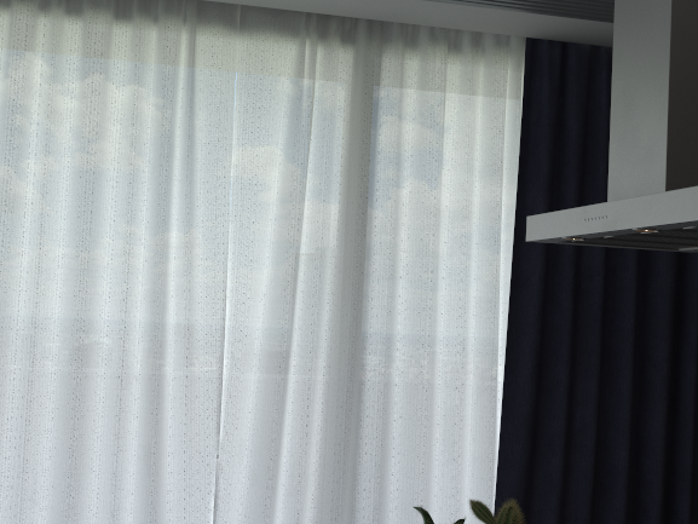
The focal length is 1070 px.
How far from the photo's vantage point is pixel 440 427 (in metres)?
3.58

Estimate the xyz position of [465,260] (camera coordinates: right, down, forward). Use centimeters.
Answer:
(39, 0, 356)

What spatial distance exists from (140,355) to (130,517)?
0.50 metres

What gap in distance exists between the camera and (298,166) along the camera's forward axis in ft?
11.2

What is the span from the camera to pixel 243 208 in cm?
341

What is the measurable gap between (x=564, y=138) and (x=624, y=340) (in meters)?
0.71

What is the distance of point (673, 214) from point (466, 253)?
167cm

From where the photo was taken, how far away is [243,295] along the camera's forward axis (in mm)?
3394

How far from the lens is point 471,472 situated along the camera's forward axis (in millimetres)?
3589

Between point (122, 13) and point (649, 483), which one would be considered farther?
point (649, 483)

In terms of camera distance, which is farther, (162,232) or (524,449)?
(524,449)

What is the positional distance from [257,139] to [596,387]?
1399 mm

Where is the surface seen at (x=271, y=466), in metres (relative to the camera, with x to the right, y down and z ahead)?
(-0.24, 0.64, 3.35)

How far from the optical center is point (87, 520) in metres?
3.29

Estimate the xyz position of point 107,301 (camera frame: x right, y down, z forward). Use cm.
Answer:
(-76, 12, 335)

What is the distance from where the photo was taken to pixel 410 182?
358 centimetres

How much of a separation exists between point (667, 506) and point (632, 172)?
185 cm

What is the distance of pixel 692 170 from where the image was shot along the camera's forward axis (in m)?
2.14

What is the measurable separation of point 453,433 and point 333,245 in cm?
74

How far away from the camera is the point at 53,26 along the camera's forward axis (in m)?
3.28

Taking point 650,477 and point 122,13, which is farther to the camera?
point 650,477
